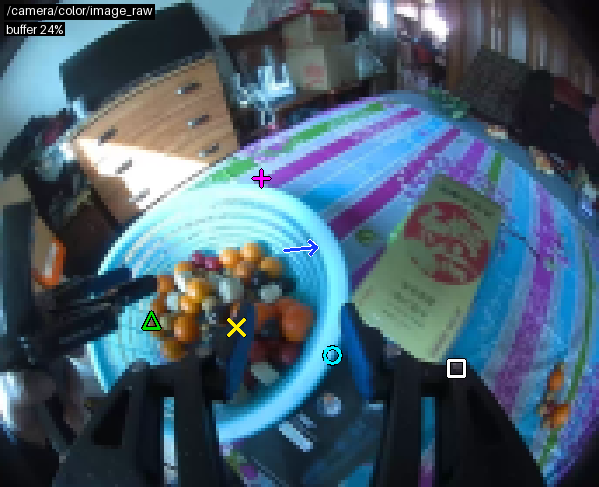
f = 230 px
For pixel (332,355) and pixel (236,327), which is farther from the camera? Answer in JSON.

{"result": "pixel (332,355)"}

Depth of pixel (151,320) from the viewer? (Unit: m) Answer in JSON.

{"result_m": 0.281}

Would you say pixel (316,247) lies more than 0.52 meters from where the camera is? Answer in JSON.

{"result": false}

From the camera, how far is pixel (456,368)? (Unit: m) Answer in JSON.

{"result_m": 0.064}

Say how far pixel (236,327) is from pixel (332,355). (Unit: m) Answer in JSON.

{"result_m": 0.111}

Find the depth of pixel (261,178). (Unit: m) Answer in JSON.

{"result_m": 0.513}

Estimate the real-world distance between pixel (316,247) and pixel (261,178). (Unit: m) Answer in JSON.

{"result_m": 0.310}

